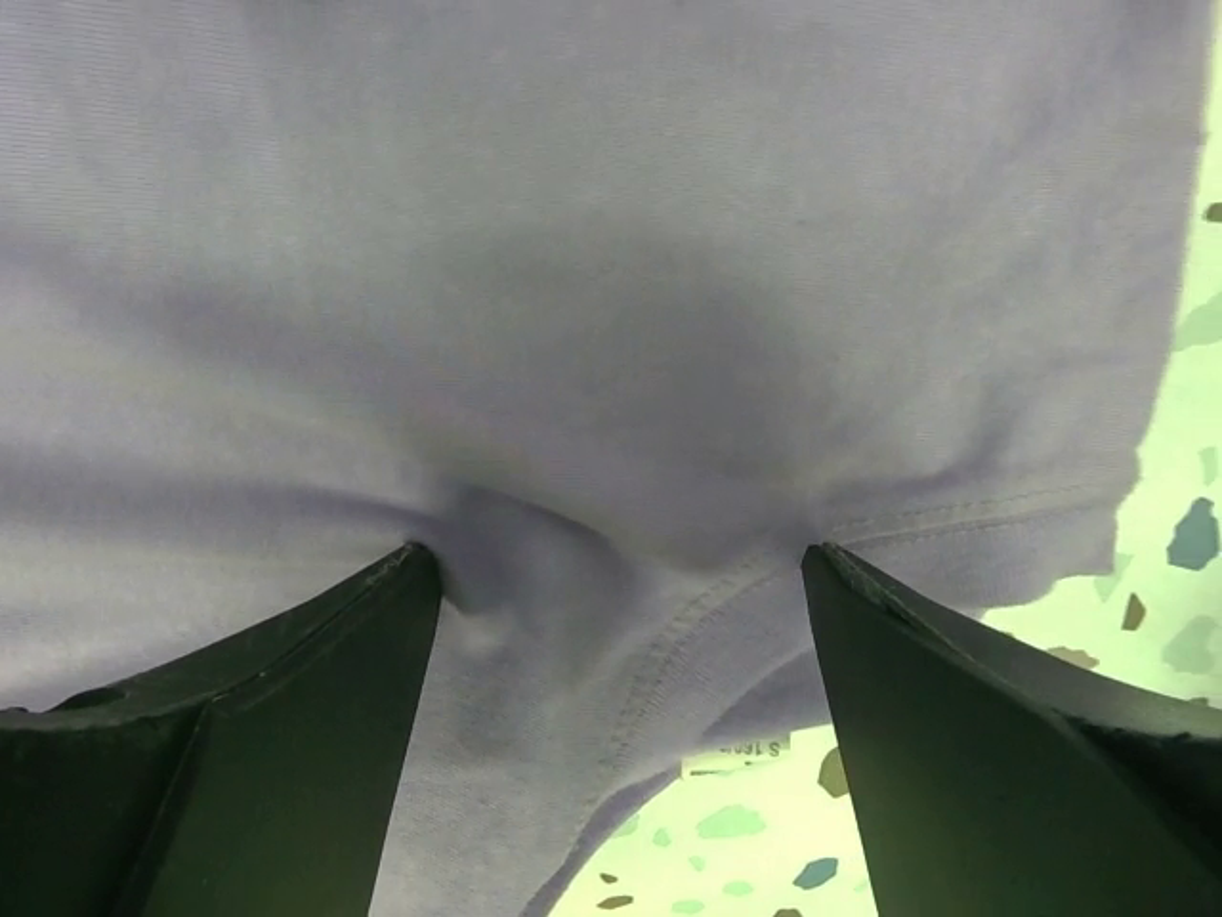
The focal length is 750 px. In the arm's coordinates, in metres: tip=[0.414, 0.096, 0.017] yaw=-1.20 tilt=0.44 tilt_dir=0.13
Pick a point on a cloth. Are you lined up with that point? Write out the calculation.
Cloth: at (611, 287)
Where the gripper would land: (619, 560)
Offset right in the image ≈ -0.001 m
Offset up in the image ≈ 0.054 m
Image right, in the arm's axes = (cos(yaw), sin(yaw)) = (cos(-1.20), sin(-1.20)) = (0.362, -0.932)
Image up, in the arm's axes = (-sin(yaw), cos(yaw)) = (0.932, 0.362)
Move = offset right · image right + offset up · image up = -0.001 · (0.362, -0.932) + 0.054 · (0.932, 0.362) = (0.050, 0.020) m
New position = tip + move = (0.414, 0.096) + (0.050, 0.020) = (0.464, 0.116) m
Distance to move = √(0.050² + 0.020²) = 0.054 m
Lined up (within 0.02 m)? 0.054 ≥ 0.02, so no
